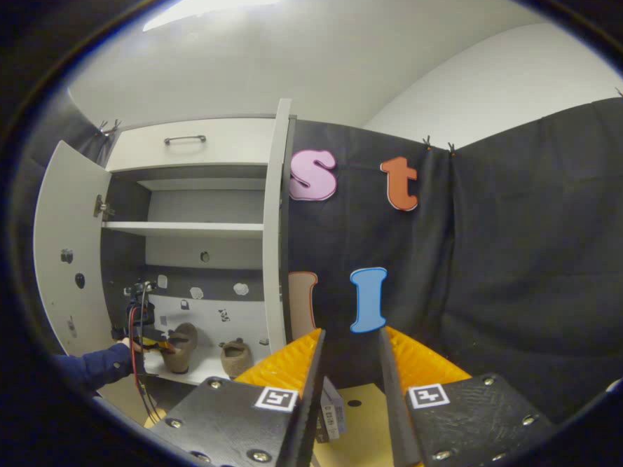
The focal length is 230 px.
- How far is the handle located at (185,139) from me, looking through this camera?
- 47.3 cm
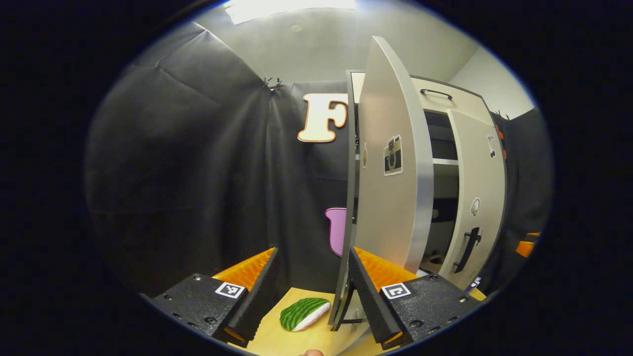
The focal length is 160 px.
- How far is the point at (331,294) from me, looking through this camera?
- 70.5 cm
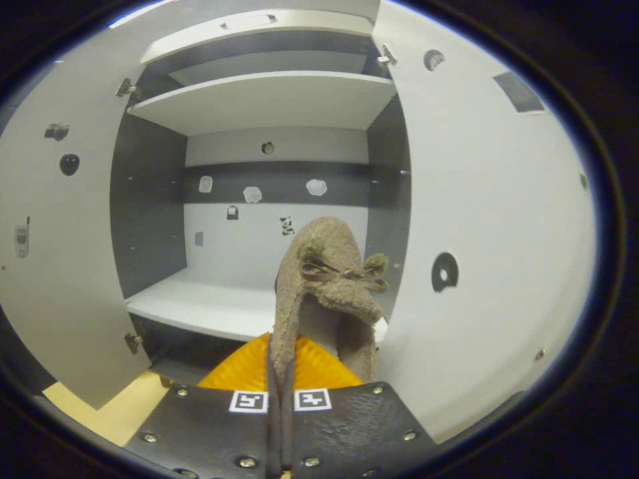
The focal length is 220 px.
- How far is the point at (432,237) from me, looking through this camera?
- 21.9 cm
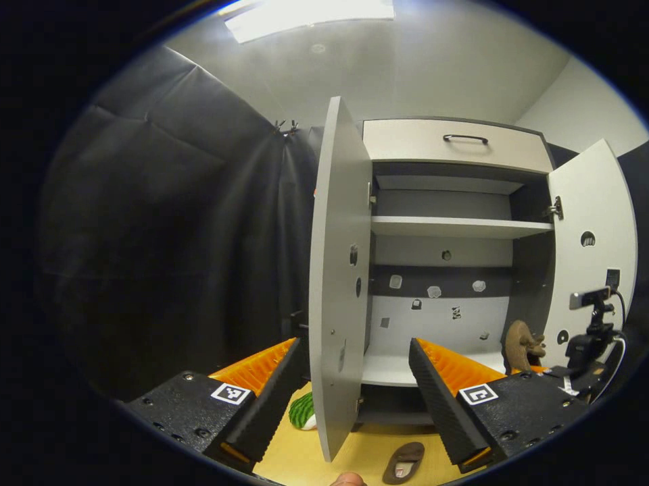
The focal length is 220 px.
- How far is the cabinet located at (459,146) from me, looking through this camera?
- 38.3 cm
